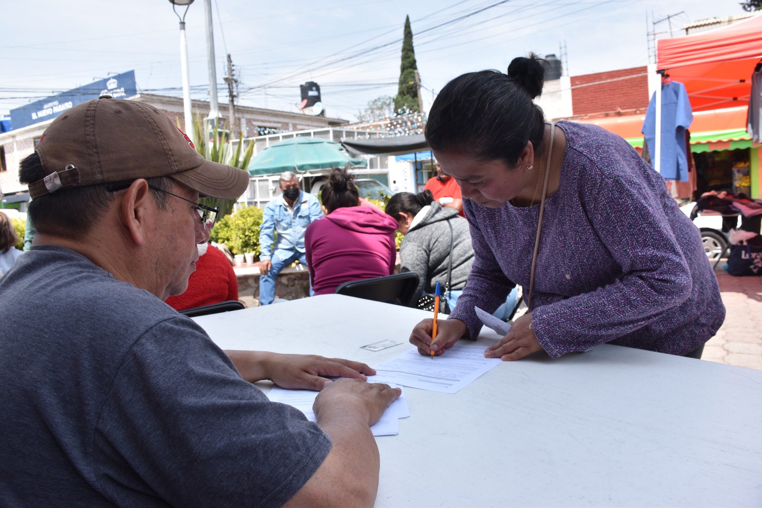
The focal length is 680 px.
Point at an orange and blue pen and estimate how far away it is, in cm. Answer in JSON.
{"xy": [435, 315], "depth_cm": 126.1}
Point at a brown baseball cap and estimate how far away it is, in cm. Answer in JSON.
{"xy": [126, 151], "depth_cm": 81.1}
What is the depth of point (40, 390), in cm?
67.4
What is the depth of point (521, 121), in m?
1.127
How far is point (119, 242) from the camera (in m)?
0.814
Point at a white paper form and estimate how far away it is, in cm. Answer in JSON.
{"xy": [309, 400], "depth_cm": 105.4}
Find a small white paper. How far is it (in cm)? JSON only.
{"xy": [438, 368], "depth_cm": 117.0}
